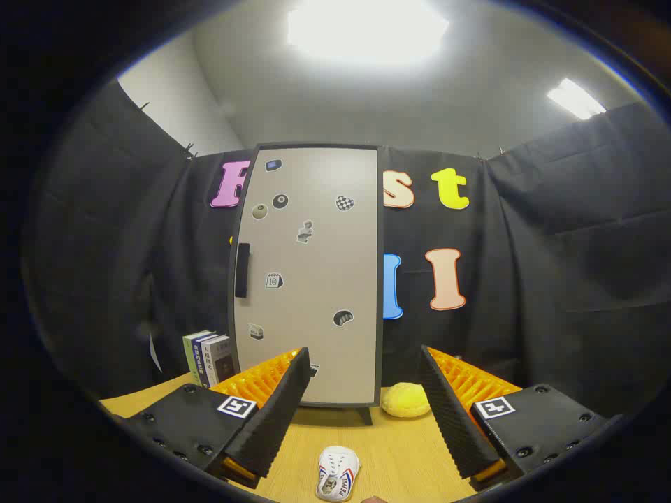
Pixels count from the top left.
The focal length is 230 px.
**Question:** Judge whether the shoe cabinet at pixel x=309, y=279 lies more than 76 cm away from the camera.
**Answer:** no

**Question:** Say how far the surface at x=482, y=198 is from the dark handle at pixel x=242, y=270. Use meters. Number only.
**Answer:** 1.155

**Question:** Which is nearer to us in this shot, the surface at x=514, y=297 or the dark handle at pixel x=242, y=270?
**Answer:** dark handle at pixel x=242, y=270

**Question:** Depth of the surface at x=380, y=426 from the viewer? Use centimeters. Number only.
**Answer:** 44.4

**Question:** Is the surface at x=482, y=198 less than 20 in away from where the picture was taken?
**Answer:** no

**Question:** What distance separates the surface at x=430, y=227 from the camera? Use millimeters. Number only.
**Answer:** 1015

